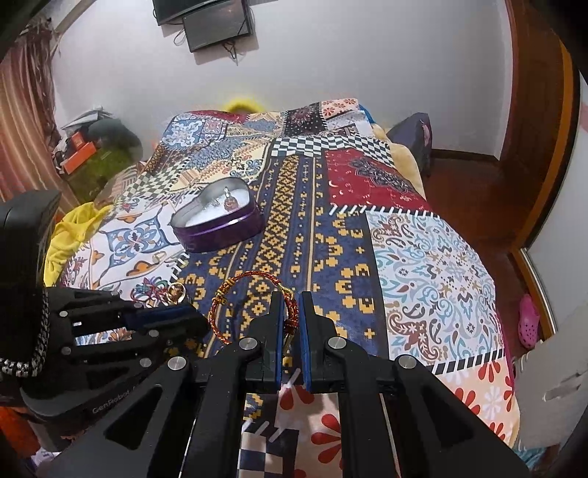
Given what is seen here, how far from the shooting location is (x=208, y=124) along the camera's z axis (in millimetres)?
631

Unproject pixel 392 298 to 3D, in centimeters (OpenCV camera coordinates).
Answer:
(7.5, 3.9, 14.5)

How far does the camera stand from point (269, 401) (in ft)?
0.37

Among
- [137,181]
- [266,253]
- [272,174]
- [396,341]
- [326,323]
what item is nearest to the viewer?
[326,323]

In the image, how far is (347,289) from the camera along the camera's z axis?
0.16m

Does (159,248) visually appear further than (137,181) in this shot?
No

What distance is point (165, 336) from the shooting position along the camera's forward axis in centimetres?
12.3

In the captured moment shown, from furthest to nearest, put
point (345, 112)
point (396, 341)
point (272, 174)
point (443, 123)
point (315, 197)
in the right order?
1. point (443, 123)
2. point (345, 112)
3. point (272, 174)
4. point (315, 197)
5. point (396, 341)

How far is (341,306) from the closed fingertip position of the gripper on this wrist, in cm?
4.2

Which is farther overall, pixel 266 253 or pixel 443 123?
pixel 443 123

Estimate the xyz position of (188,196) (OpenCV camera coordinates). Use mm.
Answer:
(-151, -72, 322)

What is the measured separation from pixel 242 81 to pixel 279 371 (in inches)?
60.81

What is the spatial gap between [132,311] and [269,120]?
0.78 metres

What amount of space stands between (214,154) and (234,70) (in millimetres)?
1172

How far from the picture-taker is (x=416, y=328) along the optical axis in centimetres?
12.8

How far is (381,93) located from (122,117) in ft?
6.34

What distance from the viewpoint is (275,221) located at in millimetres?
236

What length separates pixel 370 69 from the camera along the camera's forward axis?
3.363ft

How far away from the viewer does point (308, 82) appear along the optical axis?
1146 millimetres

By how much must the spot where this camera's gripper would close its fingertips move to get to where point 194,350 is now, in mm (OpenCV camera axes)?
(-70, 44, 18)

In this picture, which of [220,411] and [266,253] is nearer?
[220,411]

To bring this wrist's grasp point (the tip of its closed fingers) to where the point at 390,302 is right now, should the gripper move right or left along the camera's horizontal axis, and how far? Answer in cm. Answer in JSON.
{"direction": "right", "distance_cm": 7.1}

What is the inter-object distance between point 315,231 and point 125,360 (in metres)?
0.18

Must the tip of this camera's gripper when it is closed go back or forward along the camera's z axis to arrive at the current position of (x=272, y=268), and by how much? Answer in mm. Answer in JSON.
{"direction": "forward", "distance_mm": 56}

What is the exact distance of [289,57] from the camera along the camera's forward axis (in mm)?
1027

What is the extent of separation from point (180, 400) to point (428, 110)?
1.79 meters

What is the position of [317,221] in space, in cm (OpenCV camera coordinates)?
(3.0, -2.1, 21.6)
